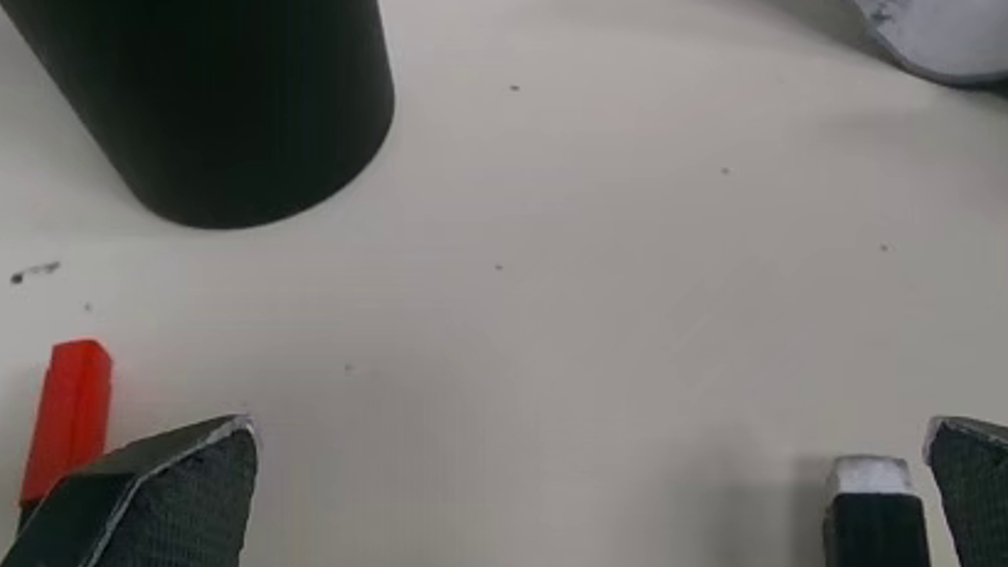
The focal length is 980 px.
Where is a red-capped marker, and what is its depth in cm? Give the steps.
Pixel: (67, 417)
Edge pixels: (35, 421), (105, 435)
Size in pixels = sqrt((105 - 35)**2 + (435 - 421)**2) = 71 px
Real size ~ 1.1 cm
Distance = focal length * real size / size in pixels = 980 * 1.1 / 71 = 15.2 cm
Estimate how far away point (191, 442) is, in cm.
8.8
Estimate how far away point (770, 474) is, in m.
0.15
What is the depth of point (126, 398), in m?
0.17
